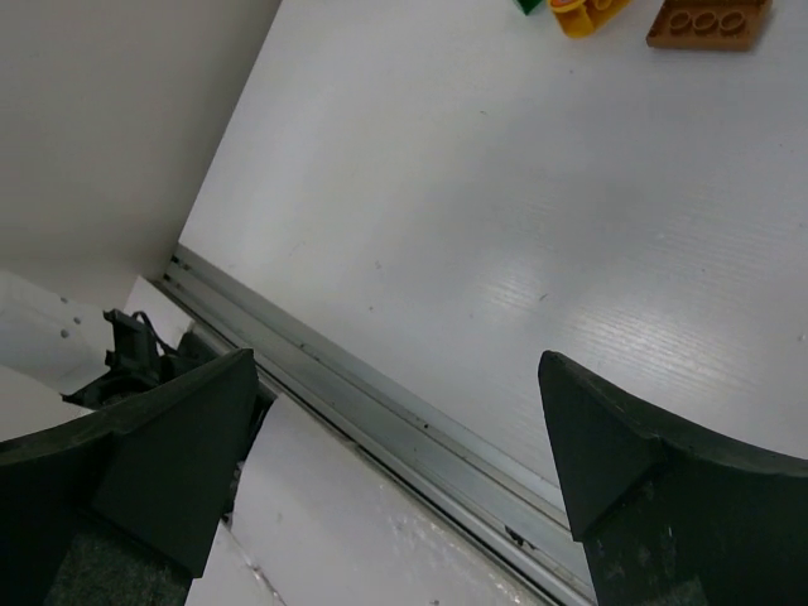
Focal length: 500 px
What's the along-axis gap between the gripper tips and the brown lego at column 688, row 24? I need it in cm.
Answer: 26.6 cm
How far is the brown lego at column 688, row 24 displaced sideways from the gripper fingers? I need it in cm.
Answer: 18.4 cm right
